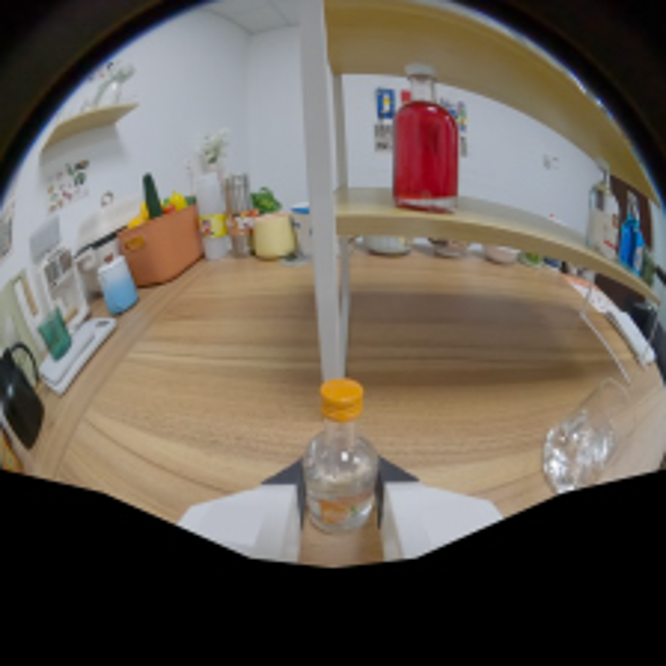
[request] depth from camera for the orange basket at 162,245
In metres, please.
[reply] about 0.435 metres
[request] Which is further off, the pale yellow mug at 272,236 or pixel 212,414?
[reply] the pale yellow mug at 272,236
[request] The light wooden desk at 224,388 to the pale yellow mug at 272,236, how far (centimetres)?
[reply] about 37.0 centimetres
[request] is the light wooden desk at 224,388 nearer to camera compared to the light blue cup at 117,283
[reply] yes
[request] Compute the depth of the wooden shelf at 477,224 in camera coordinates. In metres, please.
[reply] about 0.107 metres
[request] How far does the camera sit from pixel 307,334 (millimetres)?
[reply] about 309 millimetres
